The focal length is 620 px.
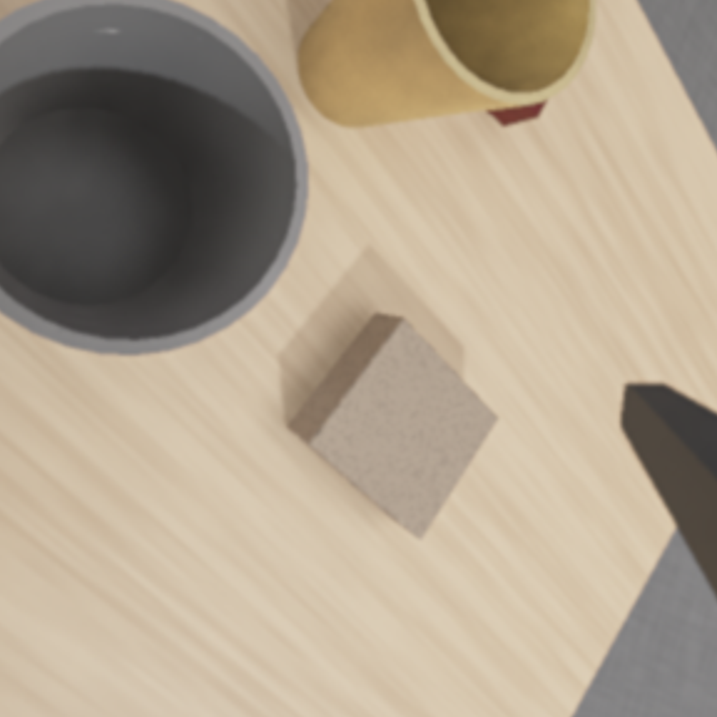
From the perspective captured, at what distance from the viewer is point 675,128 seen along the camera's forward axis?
1.133 feet

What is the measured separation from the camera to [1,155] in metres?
0.185

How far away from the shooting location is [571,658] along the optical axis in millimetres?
353

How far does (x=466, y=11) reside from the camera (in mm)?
208

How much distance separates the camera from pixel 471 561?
12.23 inches

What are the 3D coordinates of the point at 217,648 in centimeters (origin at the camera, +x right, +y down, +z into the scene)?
(-5.3, 10.3, 25.4)

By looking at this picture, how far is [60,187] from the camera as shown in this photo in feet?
0.640

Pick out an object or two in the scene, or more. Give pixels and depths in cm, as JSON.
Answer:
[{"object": "mug", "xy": [115, 160], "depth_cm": 20.1}, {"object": "box", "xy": [394, 421], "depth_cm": 25.0}]

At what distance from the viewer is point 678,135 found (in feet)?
1.139

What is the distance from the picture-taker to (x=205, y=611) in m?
0.249
